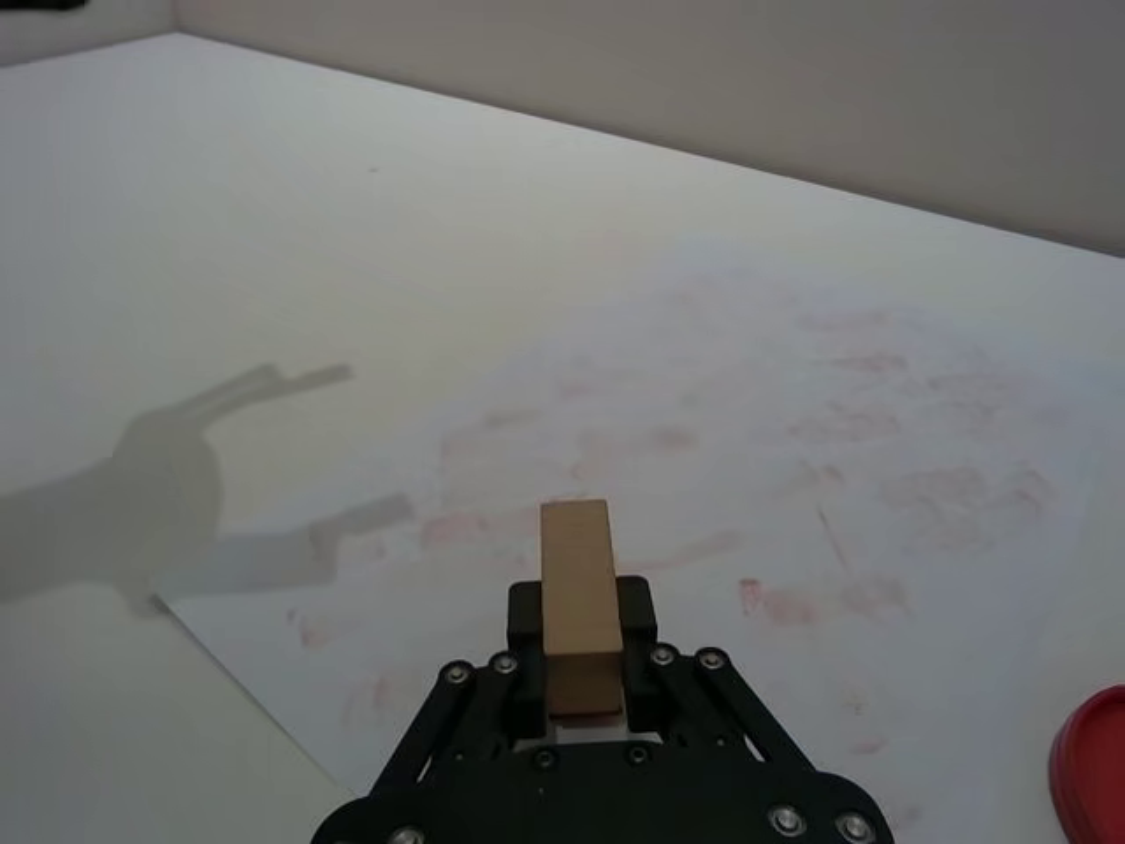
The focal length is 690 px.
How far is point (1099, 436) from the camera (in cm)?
25.0
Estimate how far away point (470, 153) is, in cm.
45.5
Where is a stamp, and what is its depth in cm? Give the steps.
Position in the image: (577, 589)
Edge pixels: (577, 500), (585, 723)
Apparent size = √((585 − 577)² + (723 − 500)²) = 223 px
Real size ≈ 5.5 cm
Depth = focal length × real size ÷ apparent size = 690 × 5.5 ÷ 223 = 17.0 cm
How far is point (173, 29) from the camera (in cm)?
69.9
